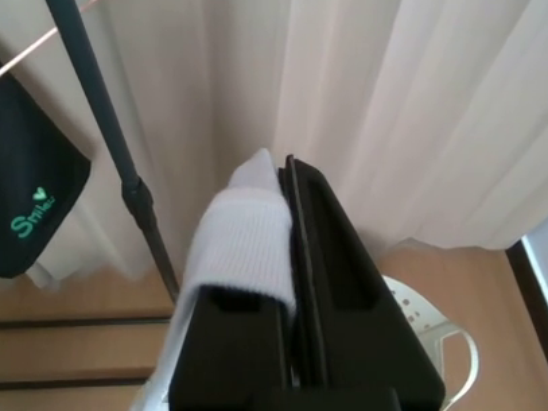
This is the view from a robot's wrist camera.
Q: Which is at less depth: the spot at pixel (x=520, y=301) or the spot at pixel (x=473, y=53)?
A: the spot at pixel (x=473, y=53)
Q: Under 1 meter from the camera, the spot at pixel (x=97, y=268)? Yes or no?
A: no
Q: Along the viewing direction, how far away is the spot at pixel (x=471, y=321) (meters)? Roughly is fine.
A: 1.4 meters
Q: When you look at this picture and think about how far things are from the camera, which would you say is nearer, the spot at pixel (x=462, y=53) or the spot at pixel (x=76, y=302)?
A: the spot at pixel (x=462, y=53)
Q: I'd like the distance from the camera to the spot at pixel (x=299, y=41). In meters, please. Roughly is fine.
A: 0.6 meters
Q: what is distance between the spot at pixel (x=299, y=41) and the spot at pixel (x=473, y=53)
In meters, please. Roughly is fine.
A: 0.3 meters
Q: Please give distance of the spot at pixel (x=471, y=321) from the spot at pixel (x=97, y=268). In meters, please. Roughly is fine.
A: 1.2 meters
